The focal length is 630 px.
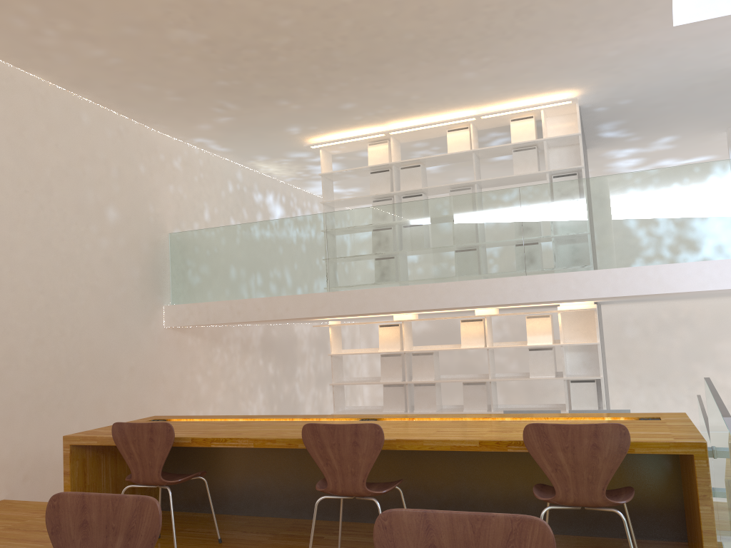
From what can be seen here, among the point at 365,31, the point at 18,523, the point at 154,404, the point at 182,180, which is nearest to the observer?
the point at 18,523

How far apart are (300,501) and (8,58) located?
406 cm

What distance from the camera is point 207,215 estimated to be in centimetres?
738

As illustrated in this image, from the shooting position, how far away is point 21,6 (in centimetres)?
430

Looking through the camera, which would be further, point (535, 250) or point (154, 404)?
point (154, 404)

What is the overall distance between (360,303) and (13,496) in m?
3.11

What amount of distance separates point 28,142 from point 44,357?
1.76 m

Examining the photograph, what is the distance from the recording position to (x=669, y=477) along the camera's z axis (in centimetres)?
305

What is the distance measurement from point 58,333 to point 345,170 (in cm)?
342

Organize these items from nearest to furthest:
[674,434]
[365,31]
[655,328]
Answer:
1. [674,434]
2. [365,31]
3. [655,328]

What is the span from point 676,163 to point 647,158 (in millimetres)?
750

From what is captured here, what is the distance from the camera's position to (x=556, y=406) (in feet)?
21.4

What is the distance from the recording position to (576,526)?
319 centimetres

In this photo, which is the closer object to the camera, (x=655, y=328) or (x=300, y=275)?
(x=300, y=275)

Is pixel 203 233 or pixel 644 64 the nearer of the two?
pixel 644 64

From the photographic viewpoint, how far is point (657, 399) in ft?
31.6

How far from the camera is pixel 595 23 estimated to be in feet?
15.9

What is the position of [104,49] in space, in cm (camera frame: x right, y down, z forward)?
(-204, -176, 495)

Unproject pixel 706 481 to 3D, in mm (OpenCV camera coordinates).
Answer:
(1271, 776, 2361)

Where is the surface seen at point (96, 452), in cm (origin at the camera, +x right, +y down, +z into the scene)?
(-156, 103, 367)

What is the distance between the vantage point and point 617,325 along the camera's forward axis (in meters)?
9.90

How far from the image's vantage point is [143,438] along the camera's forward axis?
10.4ft

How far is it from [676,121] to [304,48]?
15.5 feet
